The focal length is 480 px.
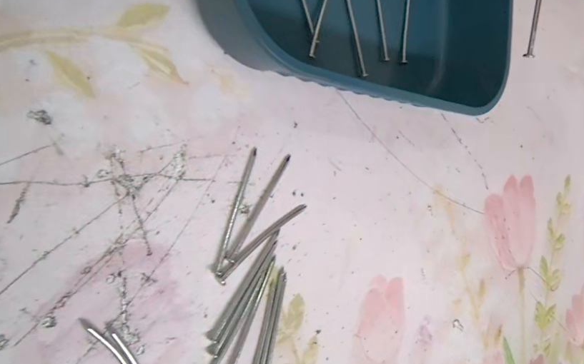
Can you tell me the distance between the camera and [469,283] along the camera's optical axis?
1.461 ft

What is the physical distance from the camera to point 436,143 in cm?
41.3

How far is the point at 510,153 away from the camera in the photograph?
48.1 cm

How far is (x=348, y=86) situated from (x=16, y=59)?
0.155 meters

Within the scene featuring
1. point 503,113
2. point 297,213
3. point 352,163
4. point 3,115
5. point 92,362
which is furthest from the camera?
point 503,113

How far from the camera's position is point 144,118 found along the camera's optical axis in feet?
0.915

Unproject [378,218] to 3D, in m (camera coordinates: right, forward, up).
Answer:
(0.070, 0.376, -0.027)

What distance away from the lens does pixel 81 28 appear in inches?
10.30

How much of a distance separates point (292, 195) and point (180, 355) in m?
0.112

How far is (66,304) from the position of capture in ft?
0.857

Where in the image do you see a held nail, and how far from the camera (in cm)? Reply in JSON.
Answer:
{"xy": [535, 16], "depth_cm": 48.8}

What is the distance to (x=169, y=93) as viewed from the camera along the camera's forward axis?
28.5 centimetres

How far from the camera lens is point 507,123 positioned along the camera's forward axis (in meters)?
0.478

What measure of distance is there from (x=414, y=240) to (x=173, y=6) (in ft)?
0.806

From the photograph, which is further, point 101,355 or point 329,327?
point 329,327

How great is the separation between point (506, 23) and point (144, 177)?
287mm

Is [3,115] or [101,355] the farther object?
[101,355]

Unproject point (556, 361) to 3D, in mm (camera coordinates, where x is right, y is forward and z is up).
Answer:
(333, 553, -213)
